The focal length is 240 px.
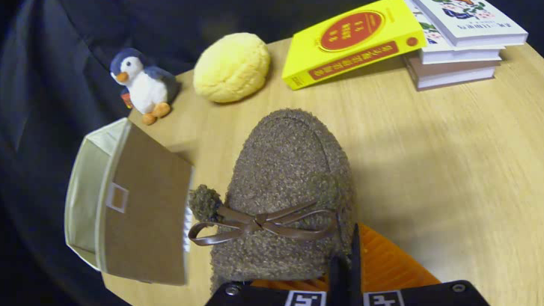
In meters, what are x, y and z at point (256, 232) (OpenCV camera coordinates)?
(-0.010, 0.046, 0.119)

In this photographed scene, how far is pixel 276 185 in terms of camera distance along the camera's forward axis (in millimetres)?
139

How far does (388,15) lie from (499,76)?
0.806 feet

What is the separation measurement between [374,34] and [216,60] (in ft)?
0.967

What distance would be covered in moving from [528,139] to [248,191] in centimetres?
37.5

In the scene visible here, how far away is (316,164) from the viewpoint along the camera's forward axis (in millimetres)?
141

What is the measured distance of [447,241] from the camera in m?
0.221

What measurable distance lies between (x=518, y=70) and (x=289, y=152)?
463 mm

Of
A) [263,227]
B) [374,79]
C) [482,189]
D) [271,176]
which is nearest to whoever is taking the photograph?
[263,227]

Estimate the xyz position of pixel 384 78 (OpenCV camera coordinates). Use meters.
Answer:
(0.194, -0.153, 0.382)

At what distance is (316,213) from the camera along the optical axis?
0.395ft

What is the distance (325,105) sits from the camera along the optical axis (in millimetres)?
409

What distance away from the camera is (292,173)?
0.140 metres

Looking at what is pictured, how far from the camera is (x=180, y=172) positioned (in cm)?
42.9

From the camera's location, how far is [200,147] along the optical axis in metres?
0.495

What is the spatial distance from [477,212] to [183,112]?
633 mm

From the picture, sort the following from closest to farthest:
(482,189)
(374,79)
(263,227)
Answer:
1. (263,227)
2. (482,189)
3. (374,79)

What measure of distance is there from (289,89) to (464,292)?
46.4 cm

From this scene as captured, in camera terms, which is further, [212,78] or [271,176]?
[212,78]

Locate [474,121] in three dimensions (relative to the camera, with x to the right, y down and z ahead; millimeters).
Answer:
(287, -47, 264)

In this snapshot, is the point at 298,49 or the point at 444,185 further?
the point at 298,49

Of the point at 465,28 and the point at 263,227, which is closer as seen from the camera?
the point at 263,227

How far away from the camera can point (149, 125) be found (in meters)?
0.643
